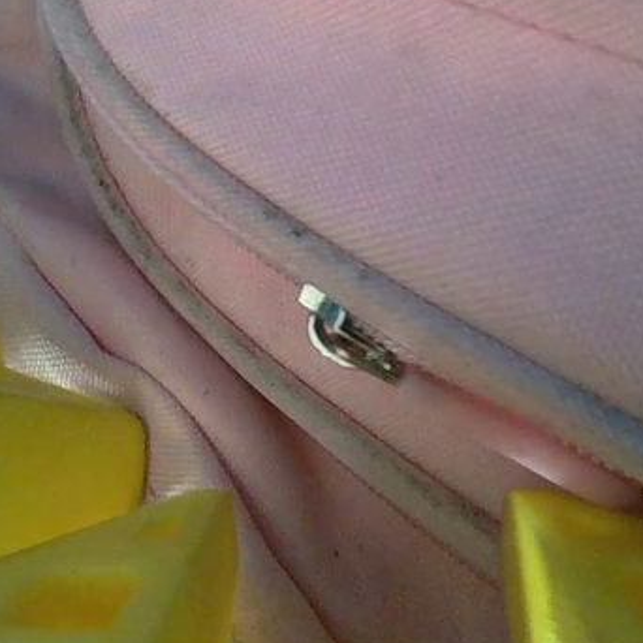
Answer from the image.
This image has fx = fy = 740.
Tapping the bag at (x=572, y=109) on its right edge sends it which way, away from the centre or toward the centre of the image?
toward the centre
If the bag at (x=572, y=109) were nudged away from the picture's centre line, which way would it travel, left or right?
right
